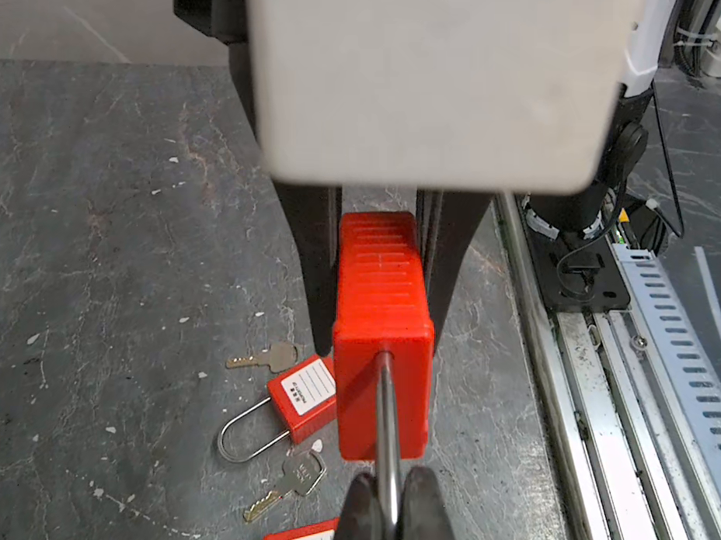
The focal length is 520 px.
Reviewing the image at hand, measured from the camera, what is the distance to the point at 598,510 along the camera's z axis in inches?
12.88

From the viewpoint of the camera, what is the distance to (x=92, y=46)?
718 millimetres

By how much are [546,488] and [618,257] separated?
8.45 inches

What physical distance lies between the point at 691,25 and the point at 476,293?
1.614ft

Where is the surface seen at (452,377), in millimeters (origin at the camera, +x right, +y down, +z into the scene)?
(68, 71, 383)

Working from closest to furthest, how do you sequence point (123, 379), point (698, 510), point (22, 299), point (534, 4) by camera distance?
1. point (534, 4)
2. point (698, 510)
3. point (123, 379)
4. point (22, 299)

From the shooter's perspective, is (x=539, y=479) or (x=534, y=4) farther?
(x=539, y=479)

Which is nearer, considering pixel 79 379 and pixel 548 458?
pixel 548 458

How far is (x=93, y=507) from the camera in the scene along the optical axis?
0.33 metres

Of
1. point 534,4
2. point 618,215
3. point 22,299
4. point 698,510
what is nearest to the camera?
point 534,4

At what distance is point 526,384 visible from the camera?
0.38m

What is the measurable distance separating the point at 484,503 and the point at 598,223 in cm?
25.2

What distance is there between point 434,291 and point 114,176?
47.6cm

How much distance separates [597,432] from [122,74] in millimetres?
633

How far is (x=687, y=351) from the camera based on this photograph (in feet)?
1.29

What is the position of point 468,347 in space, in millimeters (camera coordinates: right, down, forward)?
(83, 53, 400)

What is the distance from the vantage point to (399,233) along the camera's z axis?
0.14 meters

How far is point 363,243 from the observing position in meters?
0.13

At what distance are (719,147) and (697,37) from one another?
17.3cm

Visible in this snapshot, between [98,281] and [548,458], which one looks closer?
[548,458]

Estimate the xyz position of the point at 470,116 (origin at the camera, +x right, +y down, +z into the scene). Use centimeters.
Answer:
(1.3, -1.7, 5.9)

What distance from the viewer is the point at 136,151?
1.807ft

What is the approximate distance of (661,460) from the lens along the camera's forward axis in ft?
1.12
